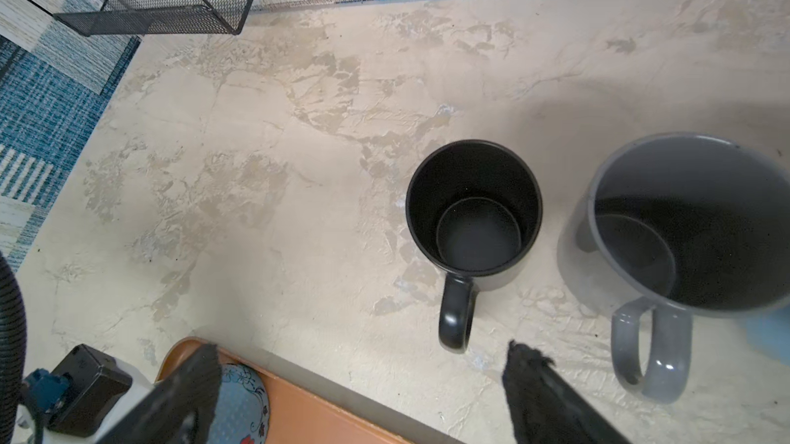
Does moving the handle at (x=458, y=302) a short way to the left in the image take it farther from the grey mug at (x=691, y=234)?
yes
Taking x as the pixel column, increasing rightward, which object would argmax over x return: the handle or the grey mug at (x=691, y=234)?
the grey mug
A stop to keep the black mug at (x=474, y=201) from being dragged toward the gripper should go on which side of the black mug at (x=474, y=201), right or left, in the camera's view?
left
To stretch a string straight from the camera to one object, which needs the longer string, the handle or the black mug at (x=474, y=201)?
the black mug
